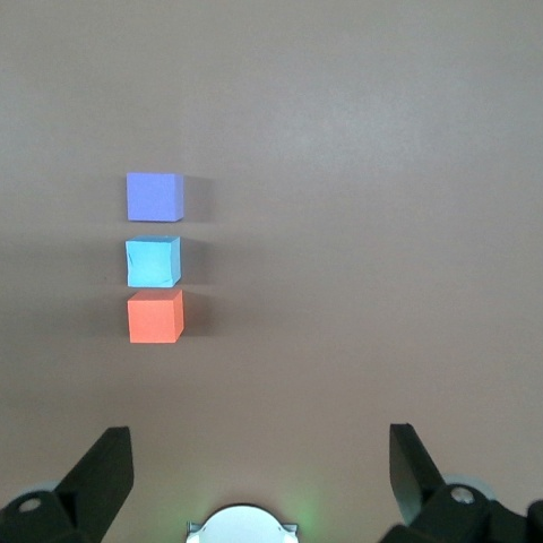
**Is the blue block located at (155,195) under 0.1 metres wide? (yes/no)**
yes

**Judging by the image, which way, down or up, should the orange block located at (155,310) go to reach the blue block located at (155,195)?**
up

